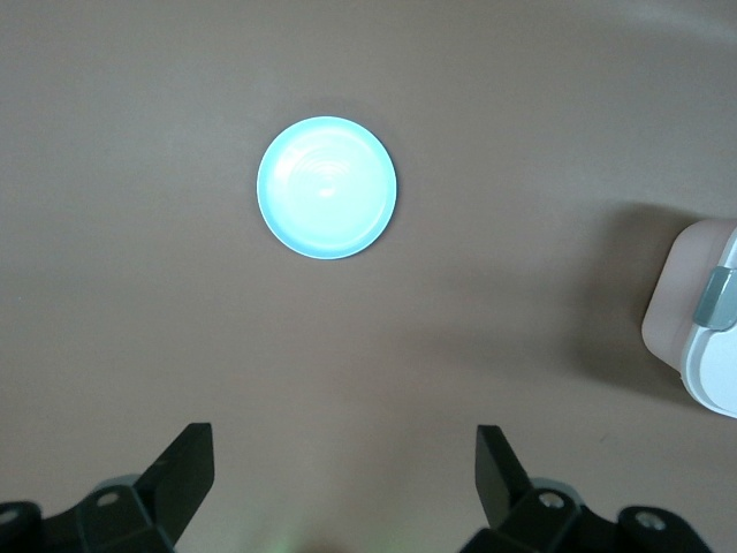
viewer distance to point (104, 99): 60 centimeters
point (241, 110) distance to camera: 59 centimeters
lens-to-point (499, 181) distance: 60 centimeters
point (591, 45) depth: 57 centimeters
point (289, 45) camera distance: 58 centimeters
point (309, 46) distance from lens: 58 centimeters
